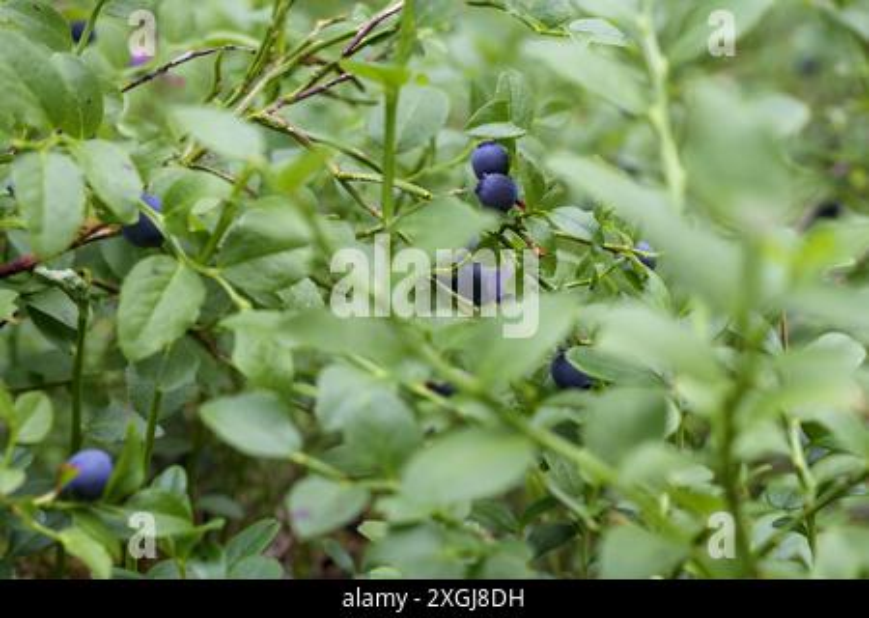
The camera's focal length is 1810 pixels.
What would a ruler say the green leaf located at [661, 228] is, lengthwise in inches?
Approx. 1.0in
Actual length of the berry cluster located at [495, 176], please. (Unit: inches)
Approx. 0.5in
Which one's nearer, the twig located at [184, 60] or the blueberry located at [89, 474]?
The blueberry
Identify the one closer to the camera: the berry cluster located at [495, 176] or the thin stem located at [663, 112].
The thin stem
